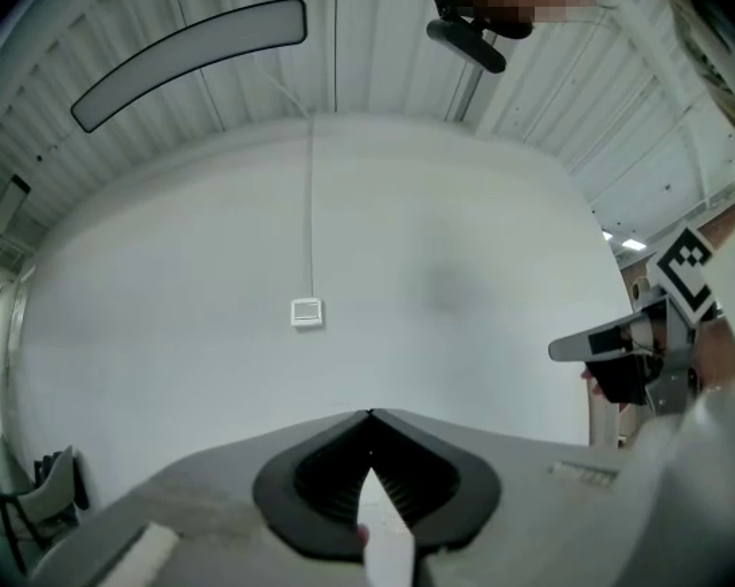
### Depth check: which is nearer the camera, the small white box or the point at (380,126)?
The nearer one is the small white box.

### Farther one, the plain wall at (465,265) or the point at (431,175)?
The point at (431,175) is the more distant one.

### How far away does the point at (531,191) sit from the point where this was shot, in inches?
That's 34.6 inches.

### Is the point at (536,418) or the point at (230,147) the nearer one?
That's the point at (536,418).

